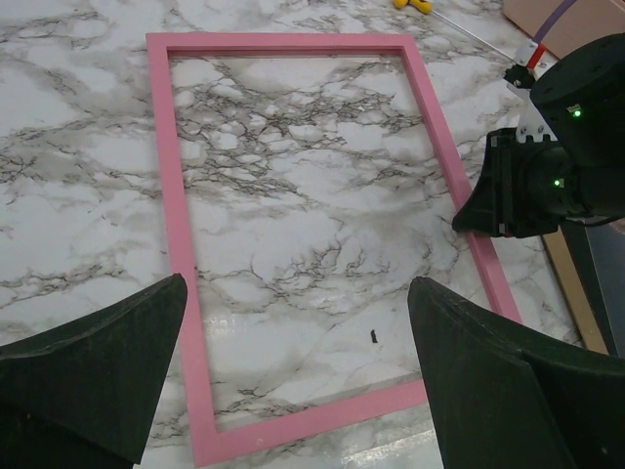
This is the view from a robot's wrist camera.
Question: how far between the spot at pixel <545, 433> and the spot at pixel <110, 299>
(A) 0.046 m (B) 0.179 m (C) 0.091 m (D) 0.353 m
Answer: (D)

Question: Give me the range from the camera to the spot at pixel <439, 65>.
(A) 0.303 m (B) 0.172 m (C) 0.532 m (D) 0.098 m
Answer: (C)

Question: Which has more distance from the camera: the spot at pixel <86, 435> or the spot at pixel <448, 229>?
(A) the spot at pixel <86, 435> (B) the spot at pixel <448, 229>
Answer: (B)

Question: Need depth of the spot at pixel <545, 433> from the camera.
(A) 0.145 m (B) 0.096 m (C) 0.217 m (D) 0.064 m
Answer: (D)

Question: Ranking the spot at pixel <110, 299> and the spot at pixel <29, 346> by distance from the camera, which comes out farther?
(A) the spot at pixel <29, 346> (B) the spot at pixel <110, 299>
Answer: (B)

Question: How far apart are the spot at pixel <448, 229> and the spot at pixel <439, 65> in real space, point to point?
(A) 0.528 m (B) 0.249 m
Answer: (B)

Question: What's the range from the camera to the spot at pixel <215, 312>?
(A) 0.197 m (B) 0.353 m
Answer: (B)

